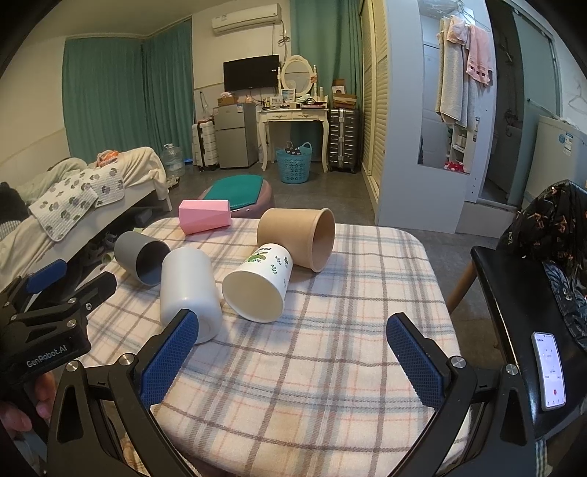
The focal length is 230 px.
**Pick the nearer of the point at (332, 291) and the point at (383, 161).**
The point at (332, 291).

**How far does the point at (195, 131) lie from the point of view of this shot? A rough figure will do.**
2410 millimeters.

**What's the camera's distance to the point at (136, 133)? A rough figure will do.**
2556 millimeters.

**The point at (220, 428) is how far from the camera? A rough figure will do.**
147 millimeters.

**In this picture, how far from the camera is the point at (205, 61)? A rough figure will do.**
2127 millimeters.

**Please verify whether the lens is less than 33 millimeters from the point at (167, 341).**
Nope.

